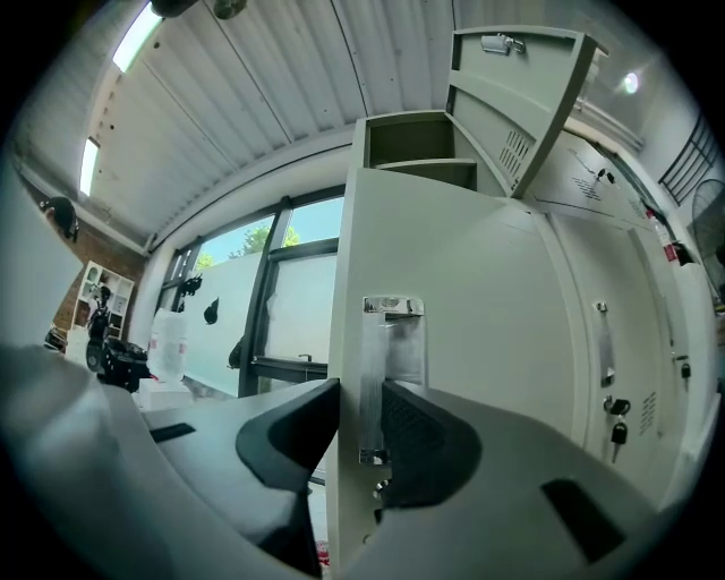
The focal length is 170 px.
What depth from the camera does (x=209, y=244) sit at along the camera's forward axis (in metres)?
1.848

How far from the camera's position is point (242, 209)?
1.581 meters

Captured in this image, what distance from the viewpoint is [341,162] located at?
1.191 metres

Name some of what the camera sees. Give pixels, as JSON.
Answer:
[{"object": "locker door", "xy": [476, 341]}]

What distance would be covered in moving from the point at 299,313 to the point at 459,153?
1.134 metres

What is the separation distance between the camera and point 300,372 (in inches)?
36.03

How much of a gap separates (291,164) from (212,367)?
1.906m

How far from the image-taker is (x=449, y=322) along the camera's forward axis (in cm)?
11.4

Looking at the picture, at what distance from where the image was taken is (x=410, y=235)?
0.424 ft

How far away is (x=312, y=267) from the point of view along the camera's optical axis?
1194mm

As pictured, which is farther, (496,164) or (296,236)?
(296,236)

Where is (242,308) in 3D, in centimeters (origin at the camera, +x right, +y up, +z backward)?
(-97.6, -11.4, -124.3)

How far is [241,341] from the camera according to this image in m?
1.099

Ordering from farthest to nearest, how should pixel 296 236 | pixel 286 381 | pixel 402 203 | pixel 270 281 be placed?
pixel 296 236
pixel 270 281
pixel 286 381
pixel 402 203

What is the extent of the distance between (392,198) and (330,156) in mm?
1451

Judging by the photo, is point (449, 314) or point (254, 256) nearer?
point (449, 314)

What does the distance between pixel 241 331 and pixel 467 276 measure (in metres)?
1.492

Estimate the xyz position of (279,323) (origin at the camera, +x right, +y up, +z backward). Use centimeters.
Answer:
(-57.0, -19.8, -110.8)
